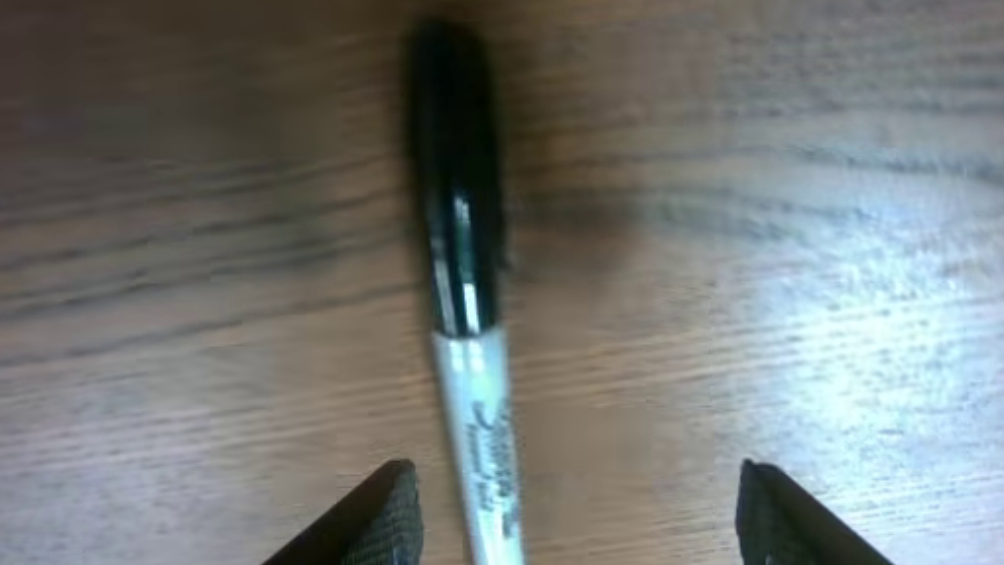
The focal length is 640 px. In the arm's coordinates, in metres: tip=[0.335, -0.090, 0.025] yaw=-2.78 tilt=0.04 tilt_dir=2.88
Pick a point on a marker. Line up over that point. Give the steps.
Marker: pixel (467, 378)
Spot straight below the gripper: (577, 355)
Offset right in the image ≈ -0.022 m
Offset up in the image ≈ -0.004 m
Image right, in the arm's axes = (cos(yaw), sin(yaw)) = (cos(-2.78), sin(-2.78)) = (-0.935, -0.354)
Image up, in the arm's axes = (-sin(yaw), cos(yaw)) = (0.354, -0.935)
Move = offset right * image right + offset up * image up = -0.022 * (-0.935, -0.354) + (-0.004) * (0.354, -0.935) = (0.019, 0.012) m
Target = tip + move = (0.335, -0.090) + (0.019, 0.012) = (0.354, -0.078) m
Distance to move = sqrt(0.019^2 + 0.012^2) = 0.022 m
Lined up already (within 0.02 m)? 0.022 >= 0.02, so no
